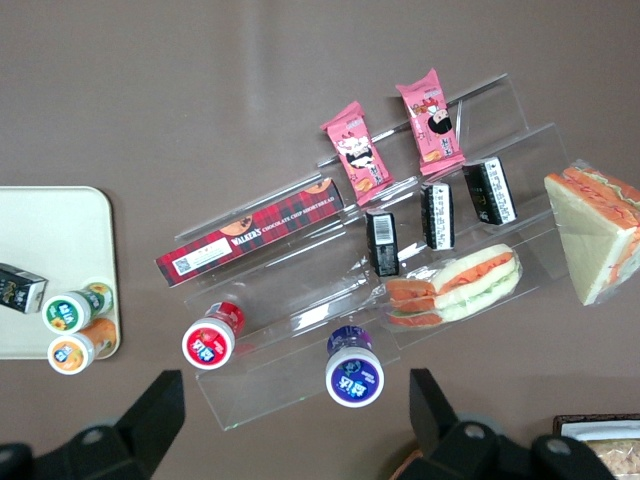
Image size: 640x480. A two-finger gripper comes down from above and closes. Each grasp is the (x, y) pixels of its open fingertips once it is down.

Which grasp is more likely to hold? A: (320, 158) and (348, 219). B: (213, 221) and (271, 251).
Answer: B

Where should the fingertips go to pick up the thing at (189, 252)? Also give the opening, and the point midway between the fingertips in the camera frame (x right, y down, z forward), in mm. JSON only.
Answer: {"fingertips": [[242, 208], [264, 253]], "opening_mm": 63, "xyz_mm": [-90, -12, 492]}

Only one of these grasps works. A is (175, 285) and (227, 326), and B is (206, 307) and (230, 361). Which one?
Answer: B

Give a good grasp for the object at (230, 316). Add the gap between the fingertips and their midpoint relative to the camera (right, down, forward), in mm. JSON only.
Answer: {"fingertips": [[186, 317], [241, 354]], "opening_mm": 76, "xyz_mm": [-128, 112, 447]}

